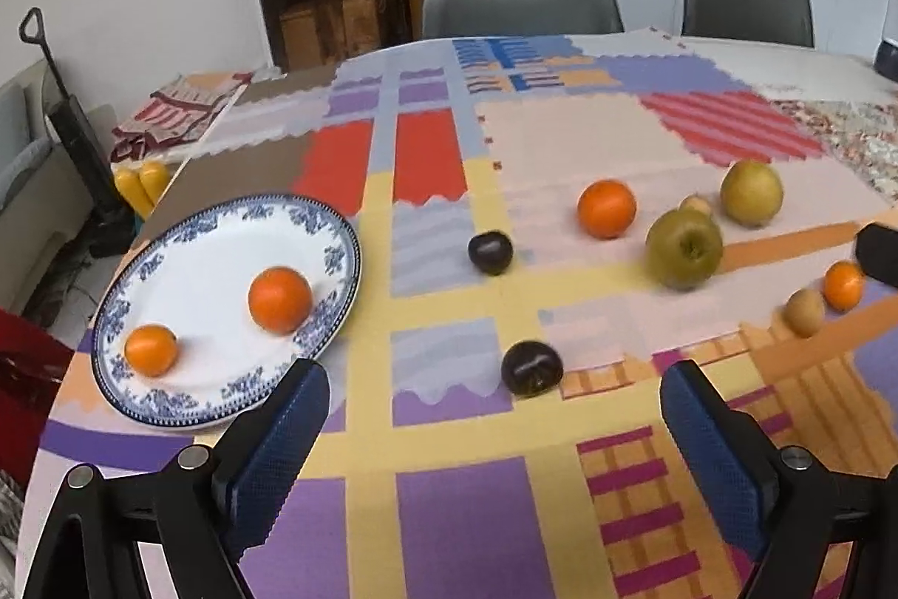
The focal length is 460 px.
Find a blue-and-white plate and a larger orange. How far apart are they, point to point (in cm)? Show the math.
Blue-and-white plate: at (189, 280), depth ~ 28.5 cm
Larger orange: at (608, 207), depth ~ 29.2 cm
Offset across the image ~ 30.8 cm
Depth offset = 29.2 - 28.5 = 0.7 cm
Distance = sqrt(offset across the image**2 + depth offset**2) = sqrt(30.8**2 + 0.7**2) = 30.8 cm
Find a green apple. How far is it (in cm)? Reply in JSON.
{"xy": [686, 247], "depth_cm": 24.9}
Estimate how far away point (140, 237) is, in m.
0.332
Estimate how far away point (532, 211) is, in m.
0.336
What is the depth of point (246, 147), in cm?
45.7
